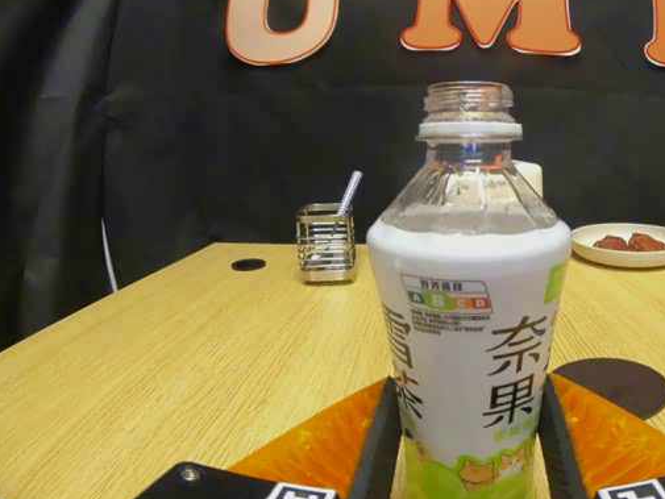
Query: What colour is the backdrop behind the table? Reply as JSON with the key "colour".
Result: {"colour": "black"}
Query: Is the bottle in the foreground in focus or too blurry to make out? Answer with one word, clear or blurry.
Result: Clear
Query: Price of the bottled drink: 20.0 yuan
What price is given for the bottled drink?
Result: 20.0 yuan
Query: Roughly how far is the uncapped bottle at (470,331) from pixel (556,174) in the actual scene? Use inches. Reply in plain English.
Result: roughly 27.3 inches
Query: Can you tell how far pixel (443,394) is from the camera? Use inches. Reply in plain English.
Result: Depth: 4.4 inches.
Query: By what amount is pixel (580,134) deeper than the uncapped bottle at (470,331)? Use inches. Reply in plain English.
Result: By about 21.3 inches.
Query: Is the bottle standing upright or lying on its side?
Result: The bottle is upright.
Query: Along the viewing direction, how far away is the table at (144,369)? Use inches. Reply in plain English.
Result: I'd say 12.7 inches.
